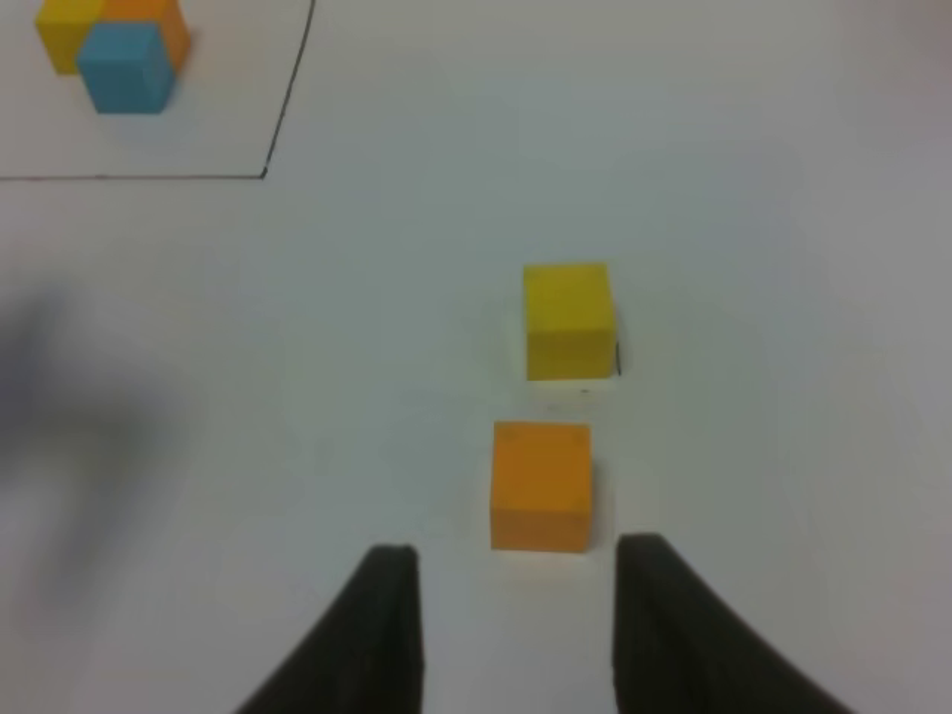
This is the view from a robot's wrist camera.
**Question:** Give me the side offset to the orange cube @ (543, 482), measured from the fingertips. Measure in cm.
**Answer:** 2.5 cm right

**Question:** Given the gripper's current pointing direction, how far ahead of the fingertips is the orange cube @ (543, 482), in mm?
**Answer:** 216 mm

